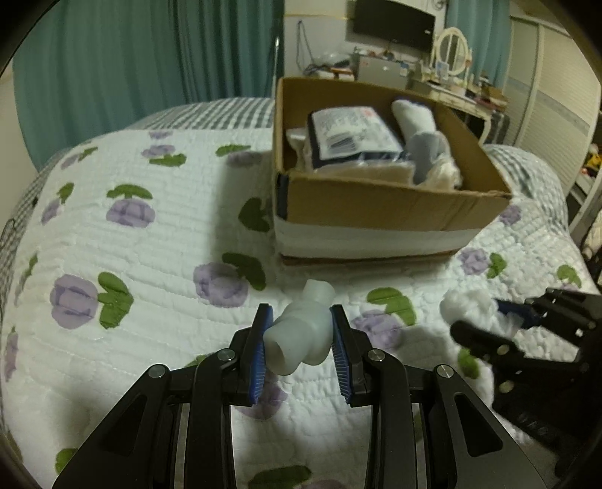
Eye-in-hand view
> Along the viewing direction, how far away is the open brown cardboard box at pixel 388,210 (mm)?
I'd estimate 129 mm.
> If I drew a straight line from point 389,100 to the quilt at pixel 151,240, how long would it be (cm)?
~28.6 cm
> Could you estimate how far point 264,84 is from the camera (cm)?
It's 154.6 cm away.
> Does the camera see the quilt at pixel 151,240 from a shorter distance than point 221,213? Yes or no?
yes
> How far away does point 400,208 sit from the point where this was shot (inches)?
Approximately 5.0 in.
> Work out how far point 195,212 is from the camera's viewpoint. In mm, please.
Point 195,212 sits about 188 mm away.
